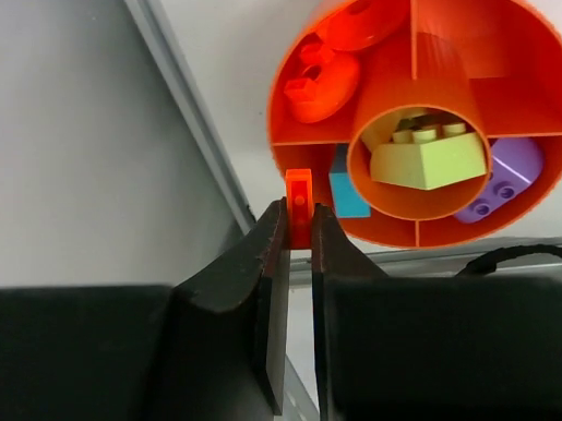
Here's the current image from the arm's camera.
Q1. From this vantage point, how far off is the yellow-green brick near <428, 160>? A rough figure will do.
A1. About 7 inches.

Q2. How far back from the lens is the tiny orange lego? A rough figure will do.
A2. About 5 inches.

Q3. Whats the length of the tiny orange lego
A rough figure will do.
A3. About 1 inch.

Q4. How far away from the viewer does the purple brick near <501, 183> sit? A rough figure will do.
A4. About 9 inches.

